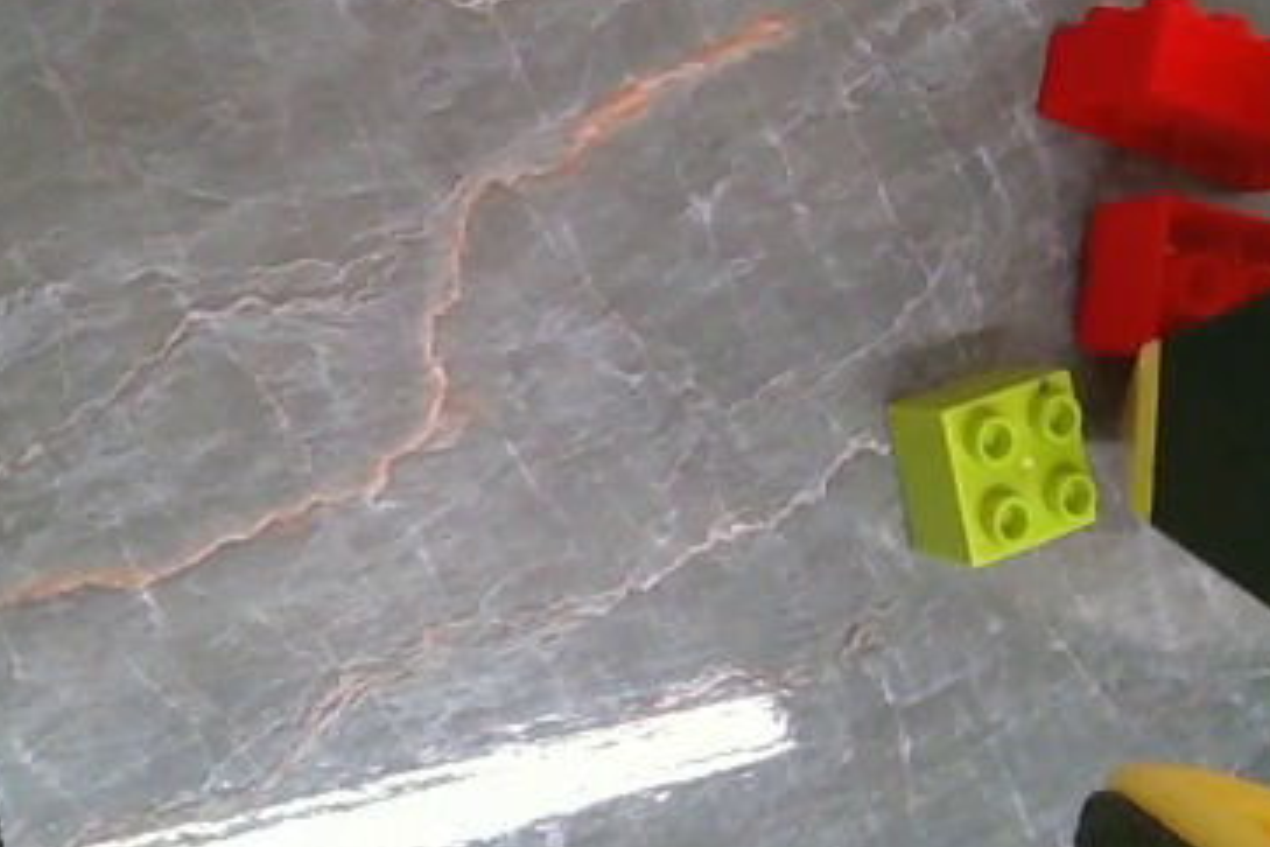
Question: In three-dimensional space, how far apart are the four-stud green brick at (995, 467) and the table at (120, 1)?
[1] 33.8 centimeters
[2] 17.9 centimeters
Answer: 2

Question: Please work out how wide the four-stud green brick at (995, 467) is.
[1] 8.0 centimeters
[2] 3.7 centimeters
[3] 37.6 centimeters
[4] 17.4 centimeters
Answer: 2

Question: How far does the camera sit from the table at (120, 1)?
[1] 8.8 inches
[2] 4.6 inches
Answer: 1

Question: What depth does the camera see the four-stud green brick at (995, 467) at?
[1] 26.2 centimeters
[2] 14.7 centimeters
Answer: 1

